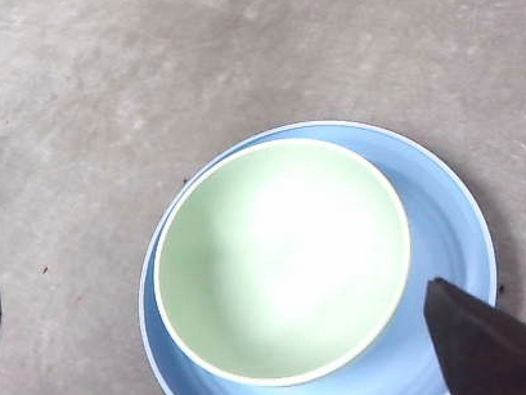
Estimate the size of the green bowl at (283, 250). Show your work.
Physical size: about 12.9 cm
Edges: (156, 262), (409, 262)
Size in pixels = 409 - 156 = 253 px
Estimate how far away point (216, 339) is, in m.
0.30
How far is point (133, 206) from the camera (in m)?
0.42
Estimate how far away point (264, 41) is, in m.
0.47
